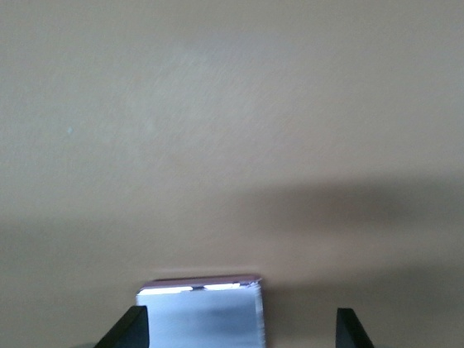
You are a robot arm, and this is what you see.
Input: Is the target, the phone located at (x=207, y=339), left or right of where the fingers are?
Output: left
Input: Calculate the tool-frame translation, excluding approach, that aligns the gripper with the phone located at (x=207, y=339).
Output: 25 millimetres left, 29 millimetres down
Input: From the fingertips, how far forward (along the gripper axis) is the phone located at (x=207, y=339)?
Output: roughly 29 millimetres
